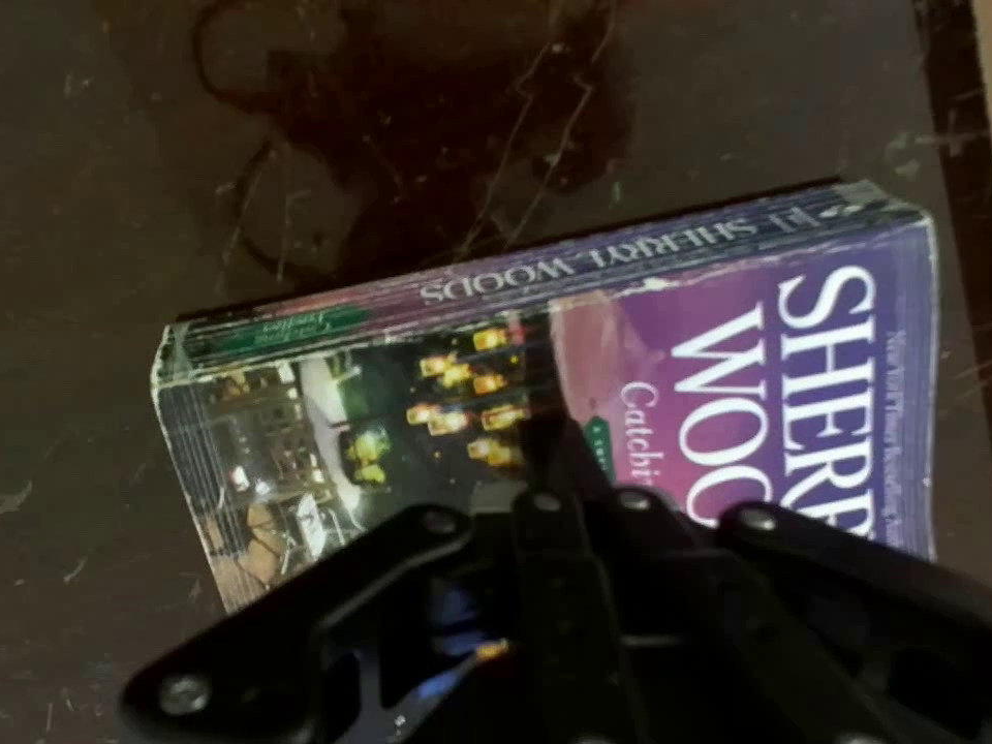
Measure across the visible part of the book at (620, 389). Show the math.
Physical size ~ 16.5 cm
Endpoints: (161, 426), (933, 365)
Apparent size = sqrt((933 - 161)**2 + (426 - 365)**2) = 774 px
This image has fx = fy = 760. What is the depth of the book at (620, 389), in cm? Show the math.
Depth = focal length * physical size / apparent size = 760 * 16.5 / 774 = 16.2 cm
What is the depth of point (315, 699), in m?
0.088
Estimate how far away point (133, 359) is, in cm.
18.6
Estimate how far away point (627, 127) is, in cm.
17.3
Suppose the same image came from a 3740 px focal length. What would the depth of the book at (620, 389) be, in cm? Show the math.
Depth = focal length * physical size / apparent size = 3740 * 16.5 / 774 = 79.7 cm
